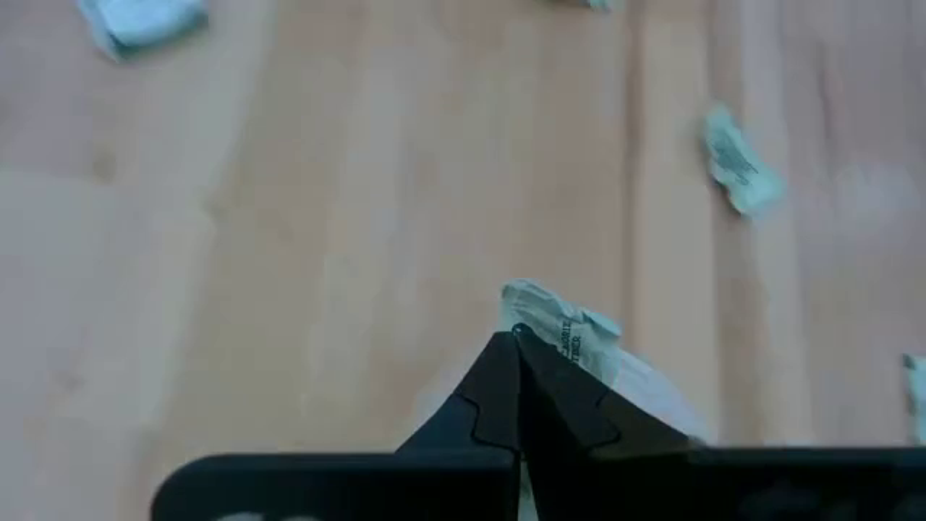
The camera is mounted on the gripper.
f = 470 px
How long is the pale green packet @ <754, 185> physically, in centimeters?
5.3 cm.
